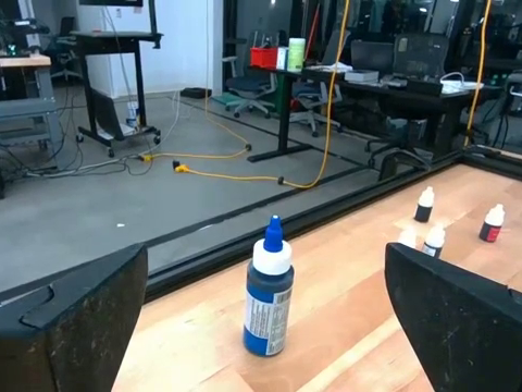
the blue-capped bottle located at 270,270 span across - 3.1 centimeters
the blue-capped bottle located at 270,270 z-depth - 24.4 centimeters
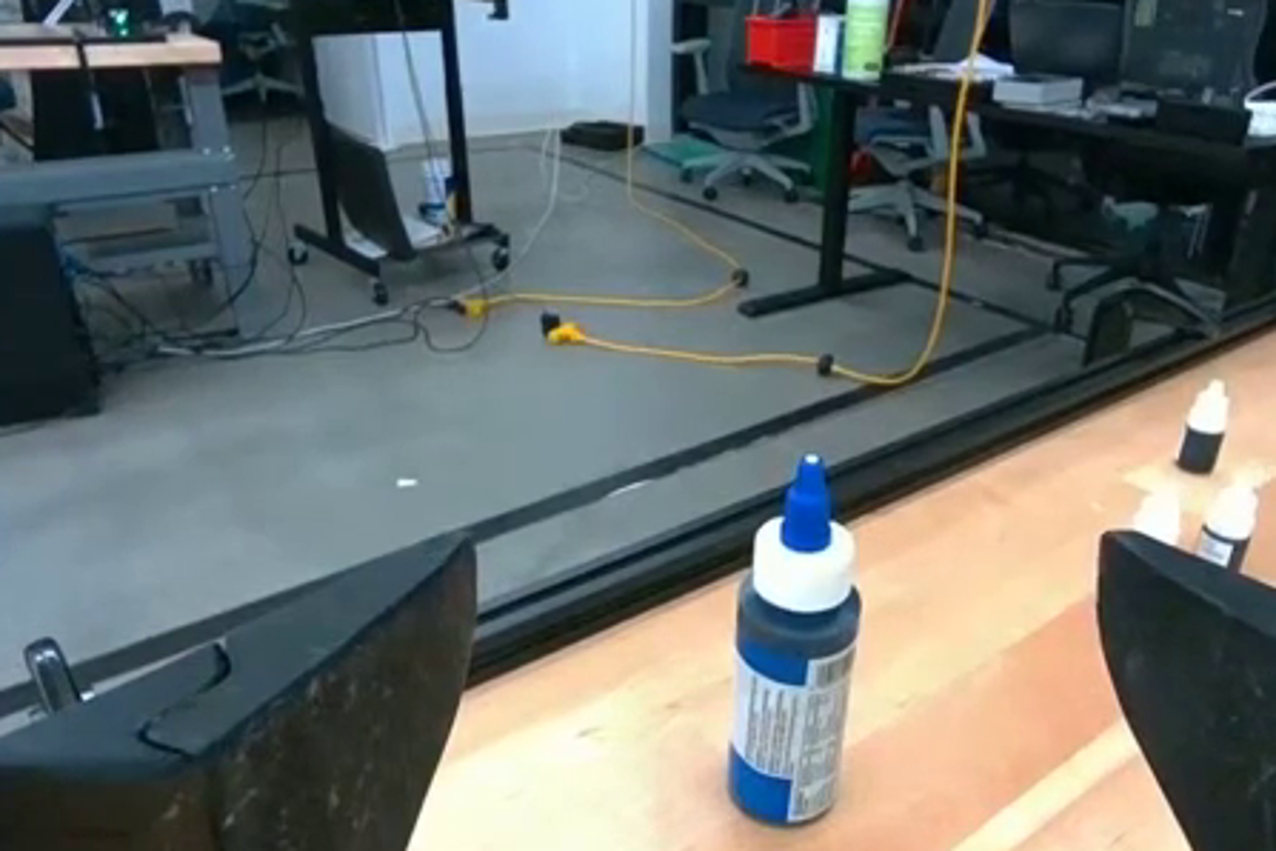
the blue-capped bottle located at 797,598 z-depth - 24.4 centimeters
